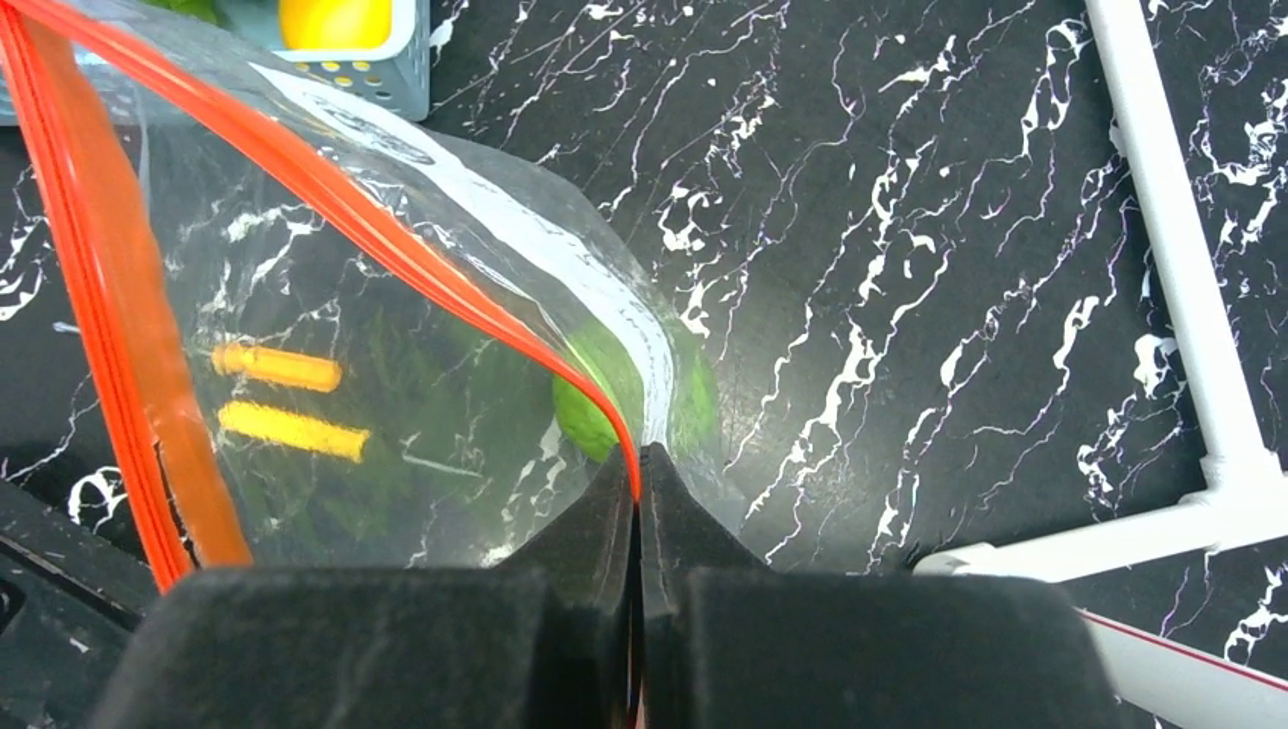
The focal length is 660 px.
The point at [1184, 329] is 1.6 cm above the work surface.
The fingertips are 23.3 cm off the work surface.
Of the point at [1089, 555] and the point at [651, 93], the point at [1089, 555] is higher.
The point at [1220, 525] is 2.7 cm above the work surface.
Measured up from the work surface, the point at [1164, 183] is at 2.3 cm.
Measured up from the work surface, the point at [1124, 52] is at 2.1 cm.
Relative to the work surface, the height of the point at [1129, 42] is 2.3 cm.
